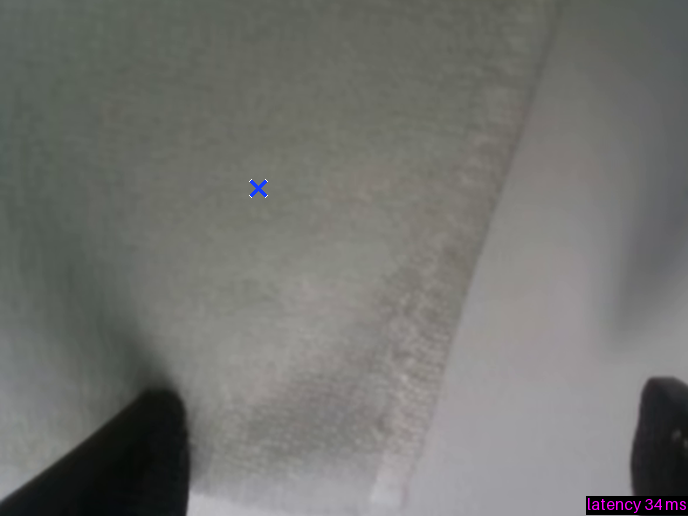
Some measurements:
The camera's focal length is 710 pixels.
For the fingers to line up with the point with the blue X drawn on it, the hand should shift 2.2 cm left.
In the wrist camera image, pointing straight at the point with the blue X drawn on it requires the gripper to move up.
